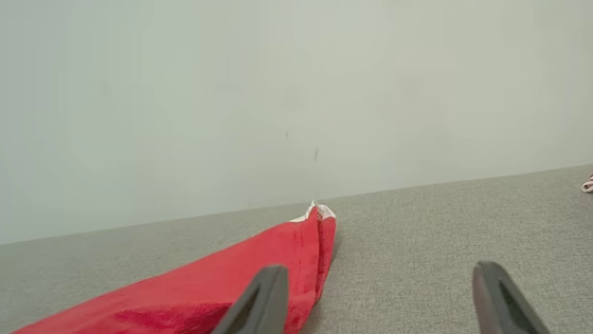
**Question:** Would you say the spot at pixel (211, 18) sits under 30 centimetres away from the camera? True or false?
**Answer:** False

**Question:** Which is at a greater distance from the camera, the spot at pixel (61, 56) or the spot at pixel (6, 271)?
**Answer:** spot at pixel (61, 56)

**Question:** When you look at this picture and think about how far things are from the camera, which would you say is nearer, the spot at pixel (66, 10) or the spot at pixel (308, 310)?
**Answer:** spot at pixel (308, 310)

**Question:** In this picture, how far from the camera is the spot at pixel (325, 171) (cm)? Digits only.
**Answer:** 66.3

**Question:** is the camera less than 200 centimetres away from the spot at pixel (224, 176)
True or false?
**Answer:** True

